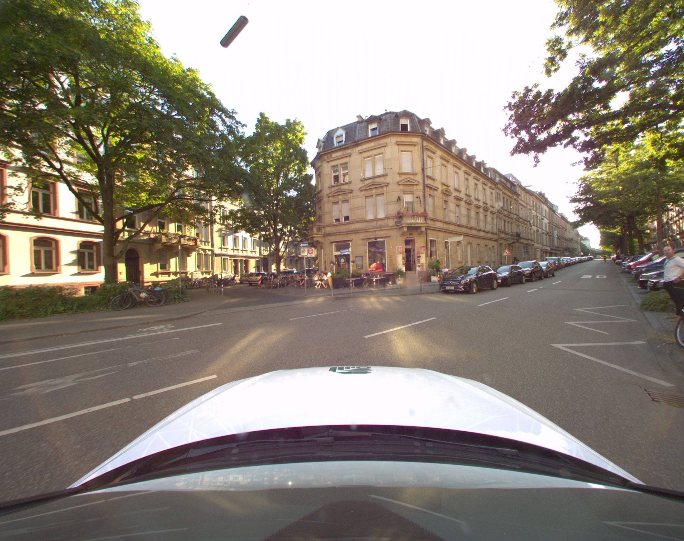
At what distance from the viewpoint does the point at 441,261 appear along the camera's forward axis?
23.7m

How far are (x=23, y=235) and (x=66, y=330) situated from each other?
1494cm

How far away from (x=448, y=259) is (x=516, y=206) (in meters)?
27.1

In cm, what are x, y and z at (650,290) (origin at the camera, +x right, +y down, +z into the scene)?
(993, 70, 836)

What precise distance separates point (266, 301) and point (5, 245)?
16727mm

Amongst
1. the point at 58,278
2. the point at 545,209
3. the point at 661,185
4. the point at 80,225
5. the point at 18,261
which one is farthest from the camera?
the point at 545,209

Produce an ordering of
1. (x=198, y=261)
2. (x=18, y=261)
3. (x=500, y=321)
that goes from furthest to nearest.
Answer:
(x=198, y=261) → (x=18, y=261) → (x=500, y=321)

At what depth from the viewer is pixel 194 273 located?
29028mm

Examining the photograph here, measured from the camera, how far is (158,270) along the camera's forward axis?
25208mm

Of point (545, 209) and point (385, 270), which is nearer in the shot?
point (385, 270)

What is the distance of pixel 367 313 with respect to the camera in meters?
8.71

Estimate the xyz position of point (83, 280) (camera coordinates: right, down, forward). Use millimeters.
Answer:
(-19670, 873, 19097)

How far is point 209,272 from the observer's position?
3215 centimetres

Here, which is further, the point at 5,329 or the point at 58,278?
the point at 58,278

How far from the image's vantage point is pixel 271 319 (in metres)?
8.42

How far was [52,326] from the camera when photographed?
844 centimetres

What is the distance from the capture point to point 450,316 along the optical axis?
7.49 m

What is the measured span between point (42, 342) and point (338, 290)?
13813 millimetres

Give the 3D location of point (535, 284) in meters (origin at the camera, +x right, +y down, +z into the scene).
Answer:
(12.44, 1.03, 16.91)

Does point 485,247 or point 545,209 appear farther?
point 545,209

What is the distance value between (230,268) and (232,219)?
13.4 m

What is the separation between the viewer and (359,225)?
2297 centimetres

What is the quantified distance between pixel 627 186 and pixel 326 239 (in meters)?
21.4
